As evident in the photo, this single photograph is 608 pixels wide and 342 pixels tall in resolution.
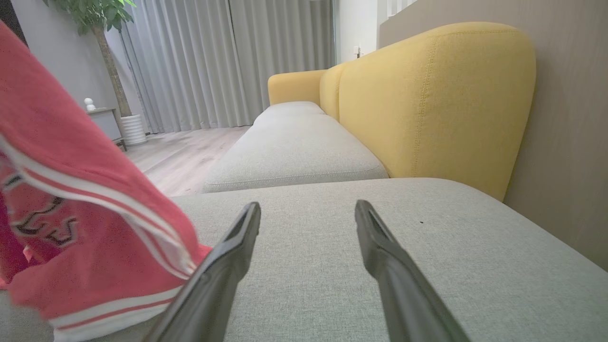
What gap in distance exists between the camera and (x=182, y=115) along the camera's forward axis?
12.188 feet

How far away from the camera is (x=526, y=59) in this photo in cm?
50.9

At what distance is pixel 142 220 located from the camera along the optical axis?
0.537ft

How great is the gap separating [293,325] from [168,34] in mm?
4306

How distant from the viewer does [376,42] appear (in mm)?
1693

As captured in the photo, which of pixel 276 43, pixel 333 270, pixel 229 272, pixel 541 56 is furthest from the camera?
pixel 276 43

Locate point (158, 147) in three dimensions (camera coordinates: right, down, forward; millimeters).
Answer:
(-1747, -502, 2777)

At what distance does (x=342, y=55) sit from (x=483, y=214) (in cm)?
306.2

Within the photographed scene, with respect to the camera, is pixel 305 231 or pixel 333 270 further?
pixel 305 231

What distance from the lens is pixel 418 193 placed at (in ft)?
1.385

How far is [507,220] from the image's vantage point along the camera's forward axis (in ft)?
1.110

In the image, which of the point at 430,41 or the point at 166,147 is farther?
the point at 166,147

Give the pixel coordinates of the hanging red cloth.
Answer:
[85, 213]

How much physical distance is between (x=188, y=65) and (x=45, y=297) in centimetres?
407.3

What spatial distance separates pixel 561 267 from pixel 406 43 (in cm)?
64.9

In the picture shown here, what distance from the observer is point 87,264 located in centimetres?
18.9

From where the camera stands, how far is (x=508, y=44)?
1.651 feet

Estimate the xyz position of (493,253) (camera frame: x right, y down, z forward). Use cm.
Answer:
(22.4, 7.6, 27.0)
